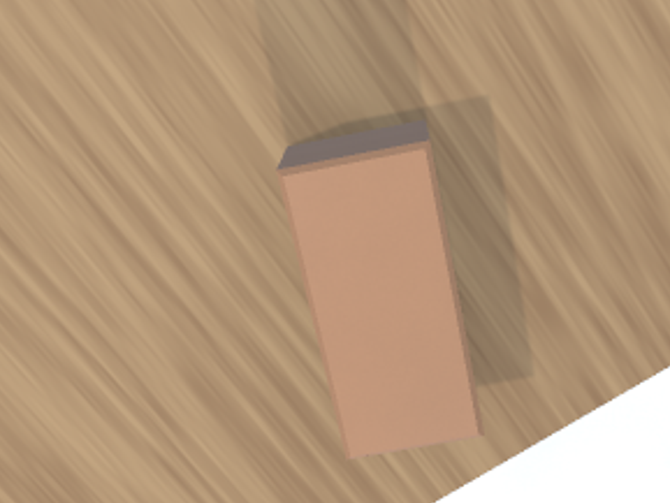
[INFO] the block at [381, 288] ↔ the spot at pixel [569, 128] distance (cm): 5.2
[INFO] Euclidean distance the spot at pixel [610, 3] to the spot at pixel [105, 274] (cm): 11.9
[INFO] the block at [381, 288] z distance from camera (cm): 17.1
[INFO] dist the spot at pixel [355, 480] to the spot at pixel [536, 295] (cm): 6.1
[INFO] depth of the spot at pixel [499, 135] (cm): 18.3
[INFO] larger camera distance the spot at pixel [355, 480] or the spot at pixel [610, 3]: spot at pixel [355, 480]
